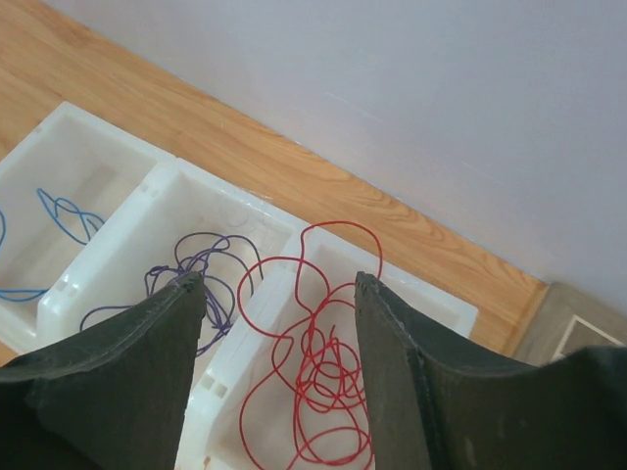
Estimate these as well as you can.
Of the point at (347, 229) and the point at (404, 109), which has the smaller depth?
The point at (404, 109) is nearer.
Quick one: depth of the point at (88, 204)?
0.385 metres or so.
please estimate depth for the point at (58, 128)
I'd estimate 0.335 metres.
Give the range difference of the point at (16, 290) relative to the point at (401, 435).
Something like 0.230 metres.
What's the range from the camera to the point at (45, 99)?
Somewhere near 0.444 metres.
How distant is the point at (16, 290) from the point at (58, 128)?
Close to 0.135 metres.
